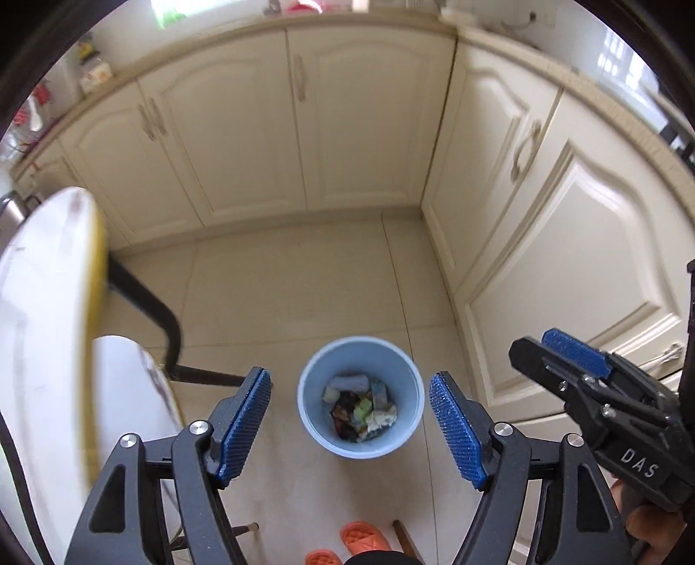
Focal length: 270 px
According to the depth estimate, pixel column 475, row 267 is 670 millimetres from the camera.
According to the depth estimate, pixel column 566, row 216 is 319 millimetres from the camera.
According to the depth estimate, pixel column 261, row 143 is 587 millimetres from the camera.
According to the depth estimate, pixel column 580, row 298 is 318 millimetres from the camera.
